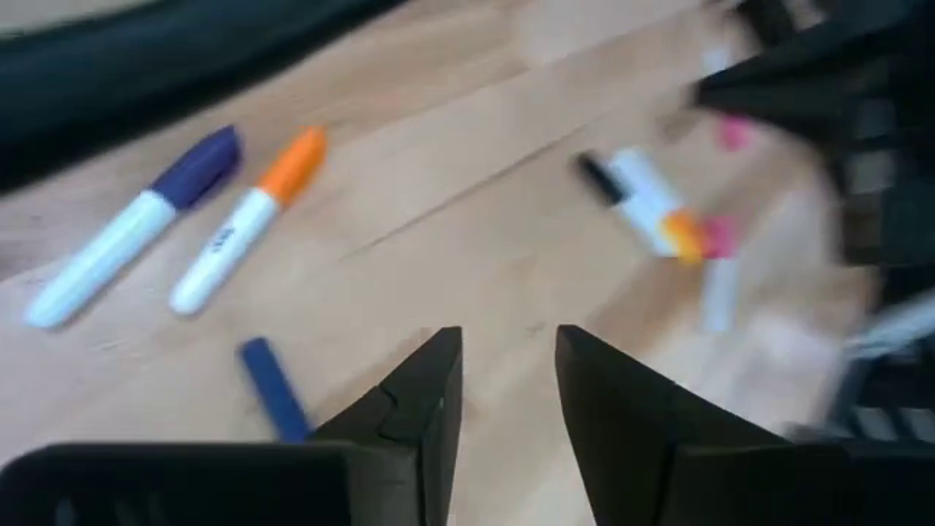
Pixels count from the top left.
### If this photo were rotated 180 degrees, would the blue-capped marker at pixel x=199, y=173 end up right of centre?
yes

### With x increasing rightward, is the step dx from the image centre to the orange marker at pixel x=294, y=168 positive?
no

### If you covered the right half of this photo with your hand, would most of the orange marker at pixel x=294, y=168 still be visible?
yes

### If the gripper swept sideways toward the blue-capped marker at pixel x=199, y=173, which of its sides, left or right, would the gripper reach first, as seen from the camera?
right

